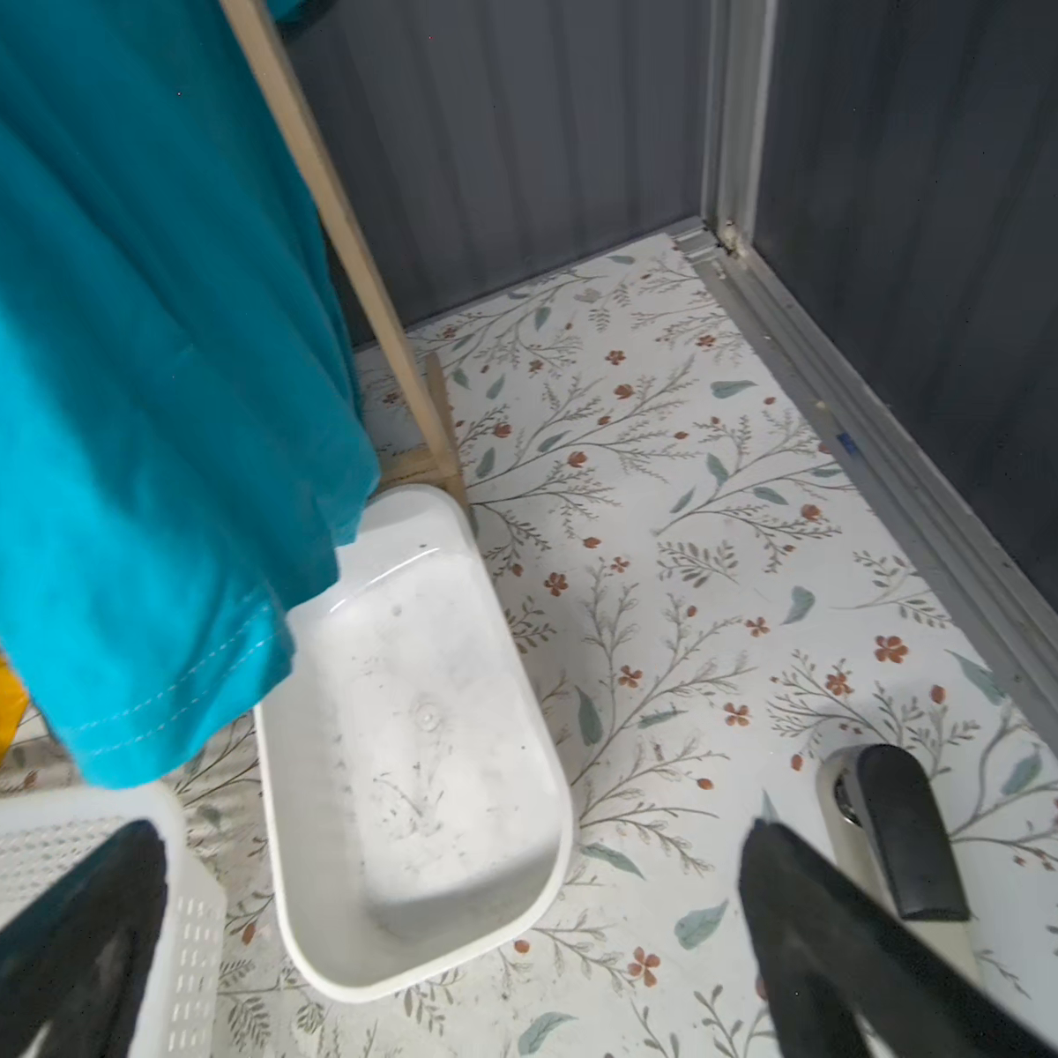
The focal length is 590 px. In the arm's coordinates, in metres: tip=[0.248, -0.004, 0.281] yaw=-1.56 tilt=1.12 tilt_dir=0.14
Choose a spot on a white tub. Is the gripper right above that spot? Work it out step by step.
White tub: pixel (418, 806)
Where the gripper would land: (605, 952)
Offset right in the image ≈ -0.102 m
Offset up in the image ≈ 0.069 m
Image right, in the arm's axes = (cos(yaw), sin(yaw)) = (cos(-1.56), sin(-1.56)) = (0.011, -1.000)
Image up, in the arm's axes = (-sin(yaw), cos(yaw)) = (1.000, 0.011)
Move = offset right · image right + offset up · image up = -0.102 · (0.011, -1.000) + 0.069 · (1.000, 0.011) = (0.068, 0.103) m
Goal = tip + move = (0.248, -0.004) + (0.068, 0.103) = (0.316, 0.099) m
Length of the move = √(0.068² + 0.103²) = 0.123 m
Lined up (within 0.02 m)? 0.123 ≥ 0.02, so no
